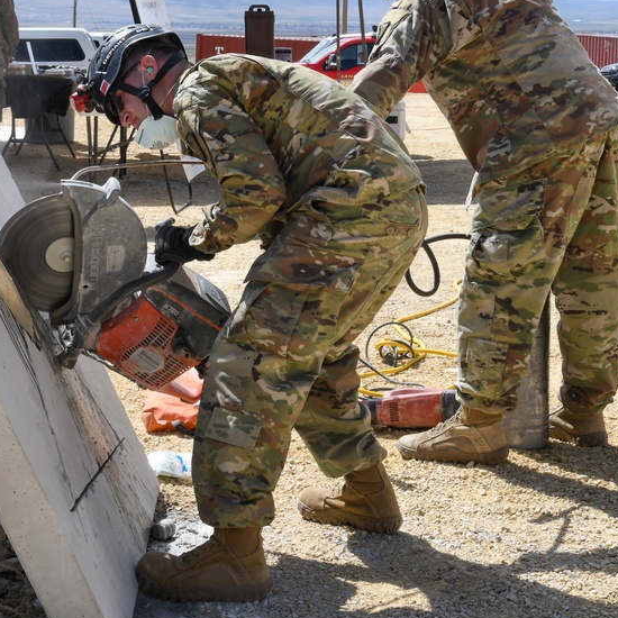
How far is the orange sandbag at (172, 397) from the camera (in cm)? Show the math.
Opposite edges: (189, 370), (189, 432)
True span ≈ 28.6 cm
Span in pixels = 432 - 370 = 62 px
Focal length ≈ 1150 px
Depth = focal length · true span / span in pixels = 1150 · 28.6 / 62 = 530.5 cm
